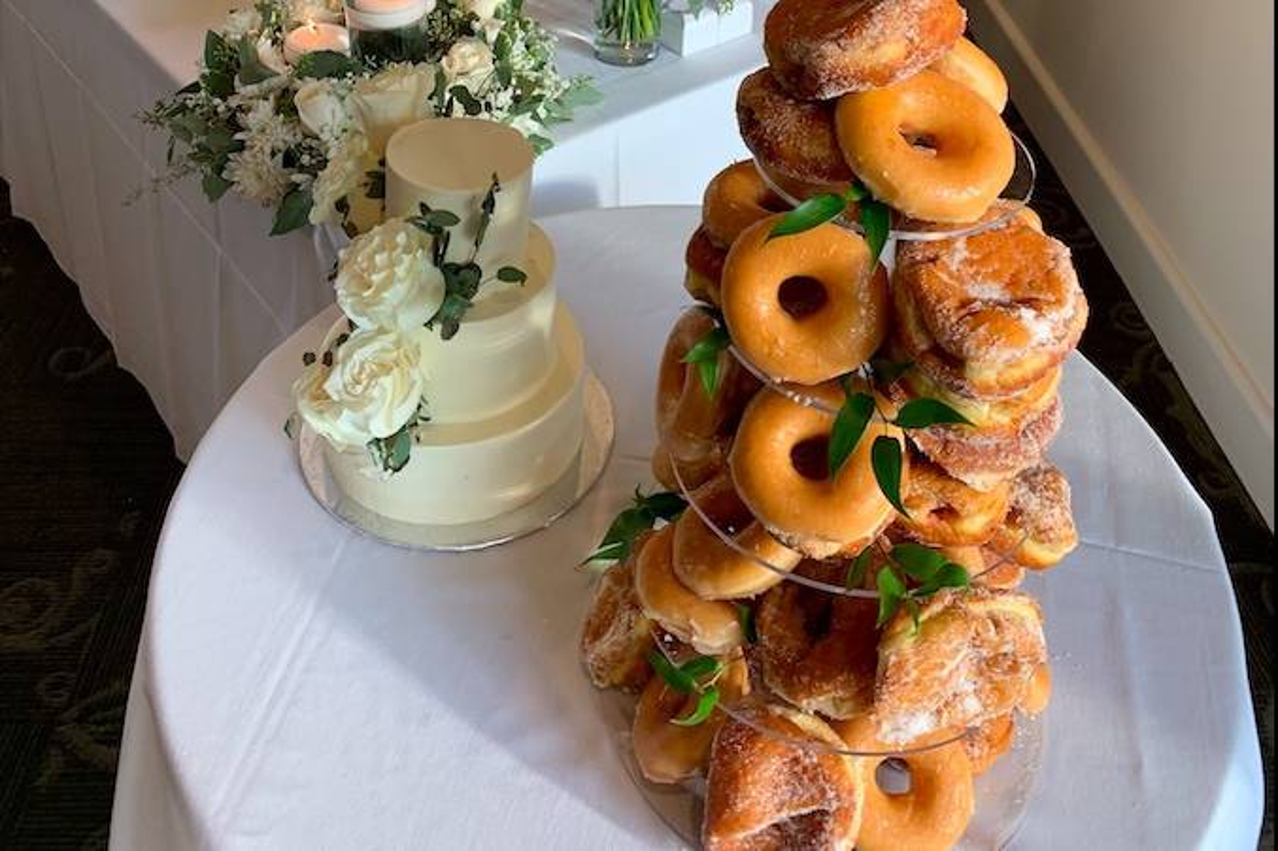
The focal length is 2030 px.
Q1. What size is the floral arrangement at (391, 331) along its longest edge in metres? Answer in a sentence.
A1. The longest side of the floral arrangement at (391, 331) is approximately 0.20m.

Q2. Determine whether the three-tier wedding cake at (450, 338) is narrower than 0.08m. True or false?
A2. False

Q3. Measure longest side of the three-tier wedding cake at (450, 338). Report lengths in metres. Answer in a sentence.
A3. Along its longest axis, the three-tier wedding cake at (450, 338) measures 0.28m.

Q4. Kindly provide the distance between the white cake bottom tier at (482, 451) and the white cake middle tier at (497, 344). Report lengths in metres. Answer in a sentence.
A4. As the crow flies, the white cake bottom tier at (482, 451) to the white cake middle tier at (497, 344) is 0.08m.

